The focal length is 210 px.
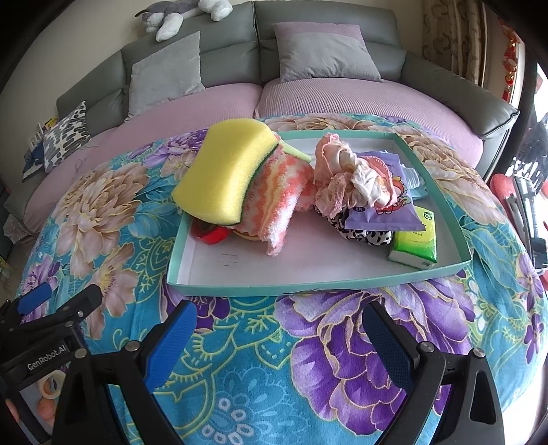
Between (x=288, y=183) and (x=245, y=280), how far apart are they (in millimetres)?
94

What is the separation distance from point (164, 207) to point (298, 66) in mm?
708

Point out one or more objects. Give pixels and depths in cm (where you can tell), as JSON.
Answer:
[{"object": "green tissue pack", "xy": [415, 241], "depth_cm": 16.3}, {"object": "teal tray", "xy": [318, 287], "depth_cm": 15.8}, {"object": "grey sofa", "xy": [325, 12]}, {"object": "purple packet", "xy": [400, 215], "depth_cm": 13.9}, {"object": "plush toy", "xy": [185, 13]}, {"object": "yellow sponge", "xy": [219, 170], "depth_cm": 15.6}]

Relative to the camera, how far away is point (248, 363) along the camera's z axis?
14.4 centimetres

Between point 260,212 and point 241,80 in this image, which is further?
point 241,80

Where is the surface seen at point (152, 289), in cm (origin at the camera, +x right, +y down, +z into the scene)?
(-13.5, 5.2, 19.5)

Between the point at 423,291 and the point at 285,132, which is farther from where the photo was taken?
the point at 285,132

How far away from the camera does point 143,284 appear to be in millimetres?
197

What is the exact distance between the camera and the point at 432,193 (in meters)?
0.202

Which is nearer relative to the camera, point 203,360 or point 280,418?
point 280,418

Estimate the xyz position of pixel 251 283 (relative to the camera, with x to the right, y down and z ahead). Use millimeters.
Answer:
(-23, 38, 187)

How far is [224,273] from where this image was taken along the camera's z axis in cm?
19.6

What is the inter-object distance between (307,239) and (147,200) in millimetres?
249

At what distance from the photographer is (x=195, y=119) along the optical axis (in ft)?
1.519

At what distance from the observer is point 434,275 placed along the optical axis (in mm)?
150

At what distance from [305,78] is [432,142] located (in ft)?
1.801

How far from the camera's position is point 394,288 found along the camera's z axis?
168 mm

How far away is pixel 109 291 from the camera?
0.195 meters
